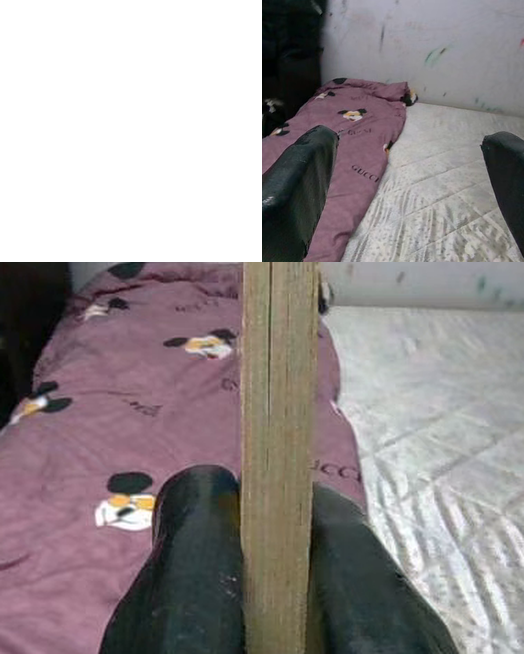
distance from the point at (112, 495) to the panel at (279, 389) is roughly 24 inches
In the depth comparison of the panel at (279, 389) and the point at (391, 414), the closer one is the panel at (279, 389).
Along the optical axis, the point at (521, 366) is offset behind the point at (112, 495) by 16 inches.
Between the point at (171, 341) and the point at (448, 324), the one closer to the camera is the point at (171, 341).
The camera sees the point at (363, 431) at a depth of 33 inches.
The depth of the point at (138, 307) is 46 inches.
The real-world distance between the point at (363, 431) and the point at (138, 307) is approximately 24 inches.
